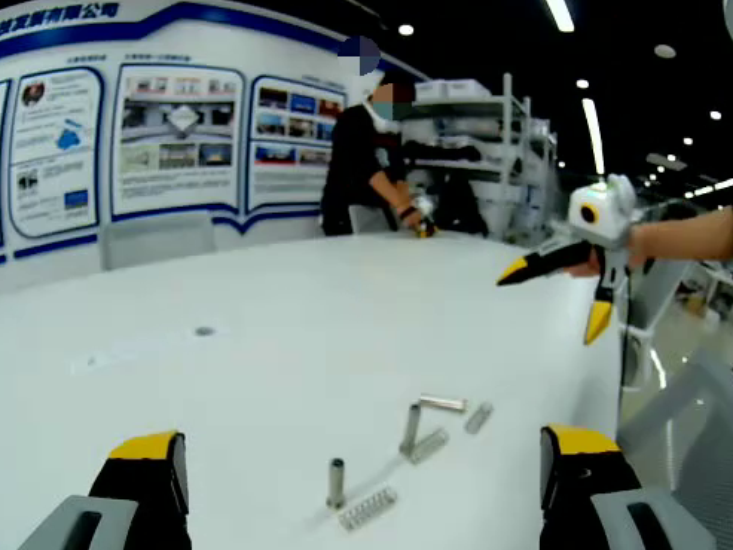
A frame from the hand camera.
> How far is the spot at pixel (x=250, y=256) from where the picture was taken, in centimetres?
About 101 centimeters
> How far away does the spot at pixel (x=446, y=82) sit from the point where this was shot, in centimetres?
About 238 centimeters
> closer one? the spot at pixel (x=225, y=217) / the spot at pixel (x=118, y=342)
The spot at pixel (x=118, y=342)
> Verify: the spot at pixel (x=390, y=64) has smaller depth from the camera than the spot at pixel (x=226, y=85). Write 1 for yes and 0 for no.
0
